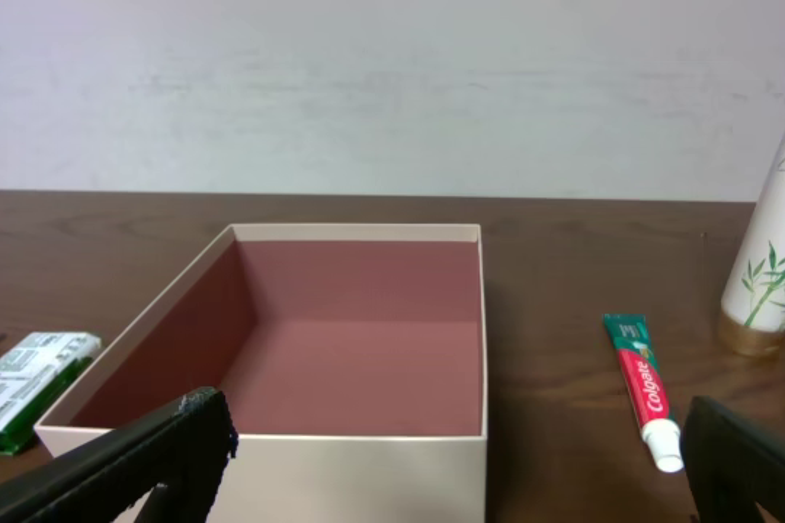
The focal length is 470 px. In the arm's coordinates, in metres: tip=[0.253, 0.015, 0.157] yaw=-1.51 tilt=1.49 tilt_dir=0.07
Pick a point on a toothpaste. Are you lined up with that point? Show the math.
Toothpaste: pixel (641, 385)
Spot straight below the gripper: below the image
Offset right in the image ≈ 0.115 m
Offset up in the image ≈ 0.162 m
Image right, in the arm's axes = (cos(yaw), sin(yaw)) = (cos(-1.51), sin(-1.51)) = (0.061, -0.998)
Image up, in the arm's axes = (-sin(yaw), cos(yaw)) = (0.998, 0.061)
Move = offset right × image right + offset up × image up = 0.115 × (0.061, -0.998) + 0.162 × (0.998, 0.061) = (0.169, -0.105) m
Goal = tip + move = (0.253, 0.015) + (0.169, -0.105) = (0.422, -0.090) m
Length of the move = √(0.169² + (-0.105)²) = 0.199 m
Lined up (within 0.02 m)? 0.199 ≥ 0.02, so no
